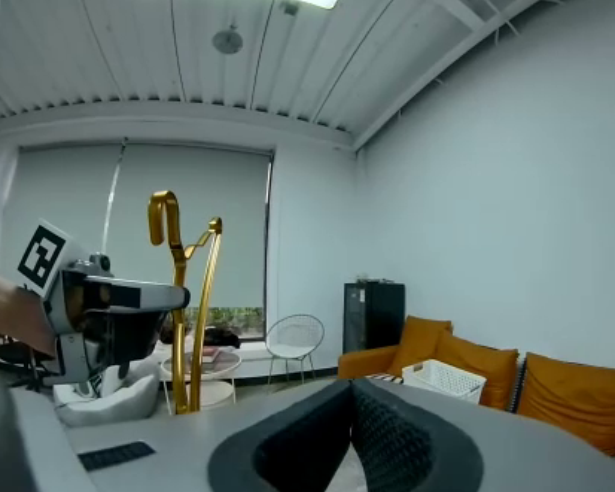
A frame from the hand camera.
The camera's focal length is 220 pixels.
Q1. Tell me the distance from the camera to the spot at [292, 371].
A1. 2.15 m

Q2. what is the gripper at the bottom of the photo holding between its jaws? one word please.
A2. nothing

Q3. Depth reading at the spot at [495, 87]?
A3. 1.00 m

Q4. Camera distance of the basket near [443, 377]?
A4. 0.93 m

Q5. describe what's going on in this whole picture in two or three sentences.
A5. it's a wide-angle view of a lounge-like room with pale walls, an orange sofa, a white wire chair and a big window with its shade mostly down. in front, a shiny gold metal piece with a hooked end stands up near a hand-held device with a black and white square marker on it. the dark jaws of a gripper show at the bottom, over a grey surface.

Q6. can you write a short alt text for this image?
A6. a gripper's view of a gold hooked metal object and a hand-held device in a room with an orange sofa.

